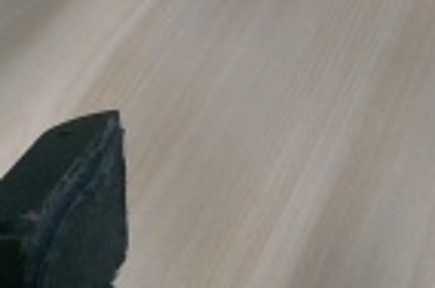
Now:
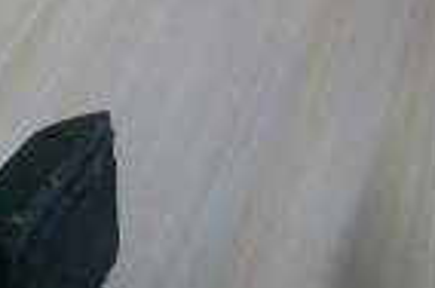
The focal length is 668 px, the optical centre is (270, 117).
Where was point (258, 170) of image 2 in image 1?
[334, 182]
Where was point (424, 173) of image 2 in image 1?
out of view
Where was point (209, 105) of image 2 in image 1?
[291, 120]
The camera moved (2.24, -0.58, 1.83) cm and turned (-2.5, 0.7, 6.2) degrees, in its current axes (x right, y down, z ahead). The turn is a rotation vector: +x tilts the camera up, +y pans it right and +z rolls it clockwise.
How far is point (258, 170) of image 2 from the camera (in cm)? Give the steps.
In image 1: (334, 182)
Lens distortion: small
With the camera's turn undone = (334, 182) rotated by (2.5, -0.7, -6.2) degrees = (331, 146)
Shift in x = 331 - 258 = 73 px
Pixels from centre = 331 - 270 = 61 px
Depth = (focal length * move right - pixels from centre * move ahead) / shift = (668 * 2.24 - 61 * 1.83) / 73 = (1496.32 - 111.63) / 73 = 1384.69 / 73 = 19.0 cm
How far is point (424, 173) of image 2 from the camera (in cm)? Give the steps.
In image 1: out of view, so can't triangulate
Depth by eye: about 18.7 cm
